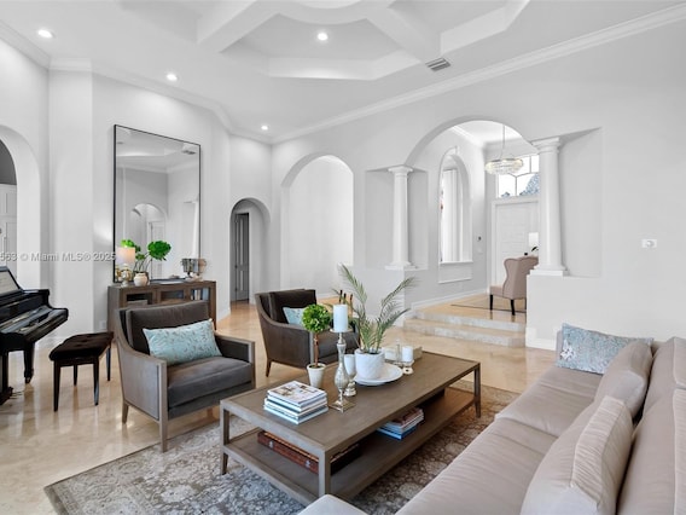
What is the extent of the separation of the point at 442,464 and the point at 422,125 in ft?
15.7

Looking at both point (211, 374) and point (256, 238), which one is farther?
point (256, 238)

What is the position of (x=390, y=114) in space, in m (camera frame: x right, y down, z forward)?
(0.76, -2.29, 6.12)

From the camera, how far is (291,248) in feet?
28.5

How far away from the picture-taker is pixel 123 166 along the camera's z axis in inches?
209

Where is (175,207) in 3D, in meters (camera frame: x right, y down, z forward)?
(-2.64, -0.79, 6.09)

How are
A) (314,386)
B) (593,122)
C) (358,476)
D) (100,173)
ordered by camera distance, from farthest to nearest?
(100,173)
(593,122)
(314,386)
(358,476)

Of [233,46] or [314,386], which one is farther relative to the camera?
[233,46]

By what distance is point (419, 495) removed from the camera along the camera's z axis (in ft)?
4.14

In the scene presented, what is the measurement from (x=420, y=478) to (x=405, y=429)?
0.82 ft

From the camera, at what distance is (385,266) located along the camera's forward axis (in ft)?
21.3

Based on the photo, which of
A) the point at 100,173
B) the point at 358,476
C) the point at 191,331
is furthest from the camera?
the point at 100,173

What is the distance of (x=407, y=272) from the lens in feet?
20.4

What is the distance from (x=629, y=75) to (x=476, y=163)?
14.3 ft

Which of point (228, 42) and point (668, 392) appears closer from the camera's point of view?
point (668, 392)

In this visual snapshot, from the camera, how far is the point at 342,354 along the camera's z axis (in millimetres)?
2100

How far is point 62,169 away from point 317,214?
527cm

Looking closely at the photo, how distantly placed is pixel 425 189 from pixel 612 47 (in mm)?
3246

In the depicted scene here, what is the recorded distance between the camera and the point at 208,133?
6330mm

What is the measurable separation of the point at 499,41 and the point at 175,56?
12.7 ft

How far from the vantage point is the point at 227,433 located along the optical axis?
209 centimetres

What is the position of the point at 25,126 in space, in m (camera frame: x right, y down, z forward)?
(-3.67, -1.52, 4.49)

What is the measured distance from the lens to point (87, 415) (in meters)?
2.90
